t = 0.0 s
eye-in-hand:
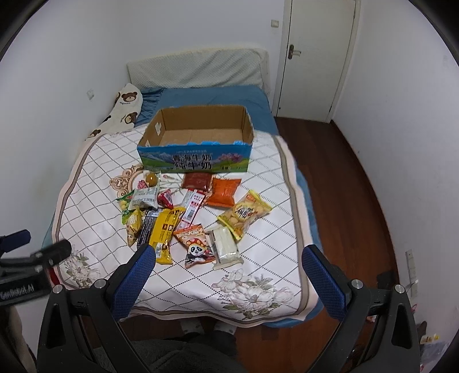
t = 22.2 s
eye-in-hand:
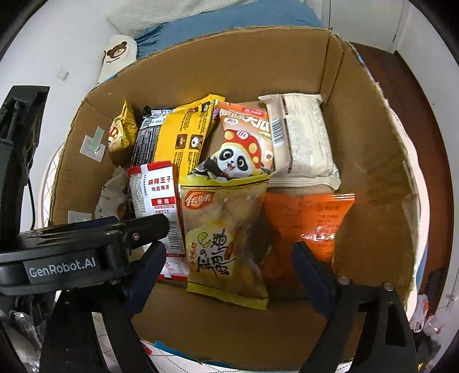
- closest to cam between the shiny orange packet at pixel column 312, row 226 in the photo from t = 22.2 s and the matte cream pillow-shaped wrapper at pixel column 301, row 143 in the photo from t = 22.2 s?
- the shiny orange packet
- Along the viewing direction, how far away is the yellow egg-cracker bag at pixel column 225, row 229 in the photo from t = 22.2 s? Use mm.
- roughly 134 mm
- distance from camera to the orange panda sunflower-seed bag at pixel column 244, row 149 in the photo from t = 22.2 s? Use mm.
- roughly 158 mm
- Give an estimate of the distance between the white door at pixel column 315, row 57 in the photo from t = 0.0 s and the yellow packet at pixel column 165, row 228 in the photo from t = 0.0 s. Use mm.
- roughly 2128 mm
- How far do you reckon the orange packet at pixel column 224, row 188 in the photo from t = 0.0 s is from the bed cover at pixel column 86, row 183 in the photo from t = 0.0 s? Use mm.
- roughly 442 mm
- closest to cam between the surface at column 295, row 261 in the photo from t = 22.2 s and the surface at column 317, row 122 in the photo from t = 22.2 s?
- the surface at column 295, row 261 in the photo from t = 22.2 s
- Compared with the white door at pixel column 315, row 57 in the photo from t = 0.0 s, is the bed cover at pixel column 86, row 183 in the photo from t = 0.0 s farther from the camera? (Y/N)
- N
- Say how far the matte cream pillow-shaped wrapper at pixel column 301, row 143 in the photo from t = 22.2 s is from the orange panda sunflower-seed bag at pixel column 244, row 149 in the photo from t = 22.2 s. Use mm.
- roughly 52 mm
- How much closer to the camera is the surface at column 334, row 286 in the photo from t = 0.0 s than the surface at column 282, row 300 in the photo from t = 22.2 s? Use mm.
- 68 mm
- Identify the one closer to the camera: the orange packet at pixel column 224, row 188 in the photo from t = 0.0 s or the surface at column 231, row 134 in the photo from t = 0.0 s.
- the orange packet at pixel column 224, row 188 in the photo from t = 0.0 s
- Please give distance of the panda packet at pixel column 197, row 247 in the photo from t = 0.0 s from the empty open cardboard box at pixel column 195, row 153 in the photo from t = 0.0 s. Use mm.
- roughly 245 mm
